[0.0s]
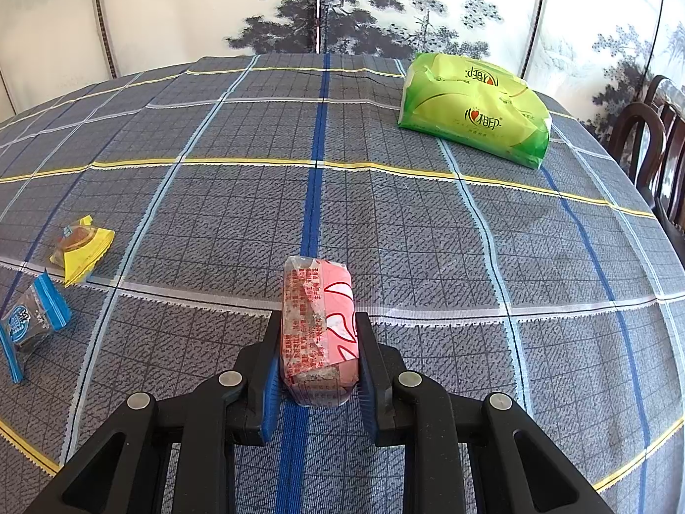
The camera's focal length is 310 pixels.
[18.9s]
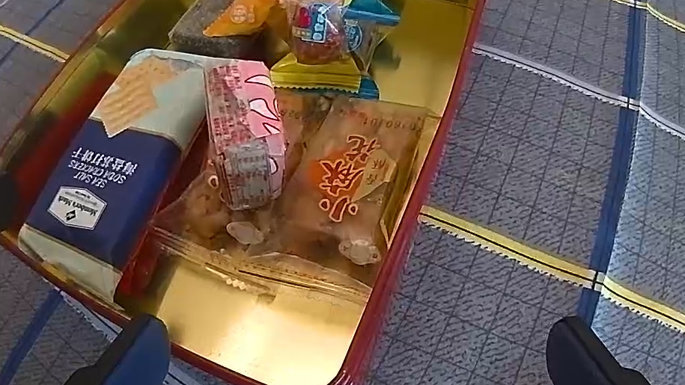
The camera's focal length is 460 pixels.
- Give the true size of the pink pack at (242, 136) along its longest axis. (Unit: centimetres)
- About 5.7 centimetres.
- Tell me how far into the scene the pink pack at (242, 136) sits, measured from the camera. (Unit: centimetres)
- About 14.8 centimetres from the camera.
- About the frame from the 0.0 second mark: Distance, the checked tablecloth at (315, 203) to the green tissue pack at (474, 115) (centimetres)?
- Somewhere around 14.7 centimetres.
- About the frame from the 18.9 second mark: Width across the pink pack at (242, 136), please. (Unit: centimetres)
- Roughly 2.5 centimetres.
